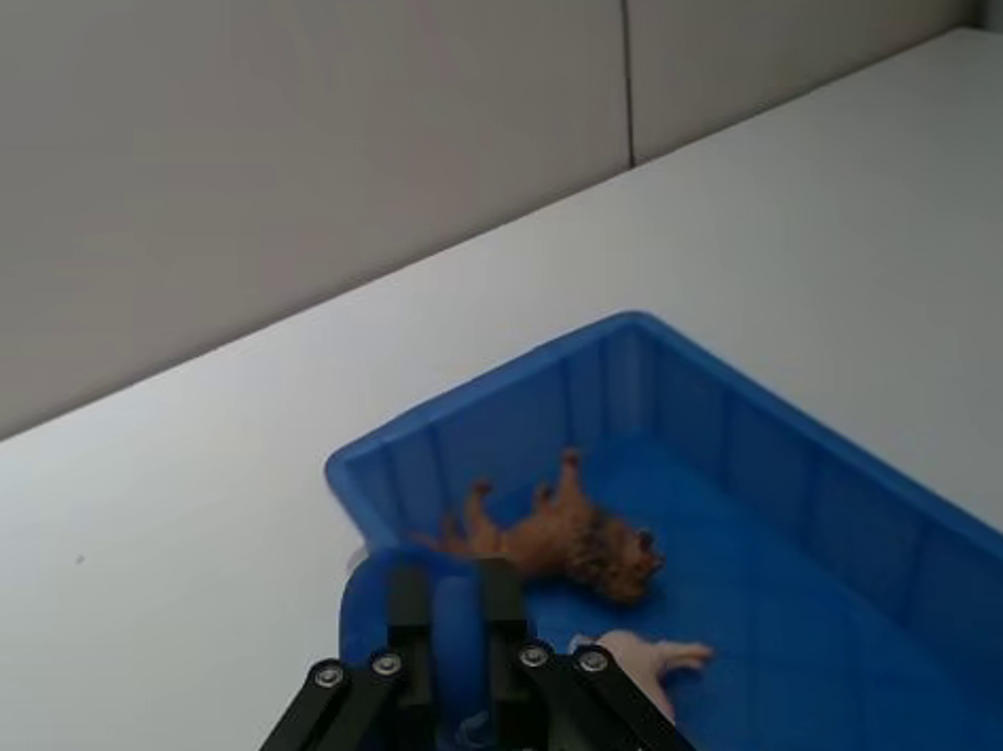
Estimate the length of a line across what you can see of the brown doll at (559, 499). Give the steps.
Actual size ≈ 6.0 cm
Edge pixels: (534, 577), (576, 451)
Apparent size = √((576 - 534)² + (577 - 451)²) = 133 px
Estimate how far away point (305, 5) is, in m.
0.512
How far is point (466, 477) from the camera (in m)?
0.379
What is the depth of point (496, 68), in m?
0.597
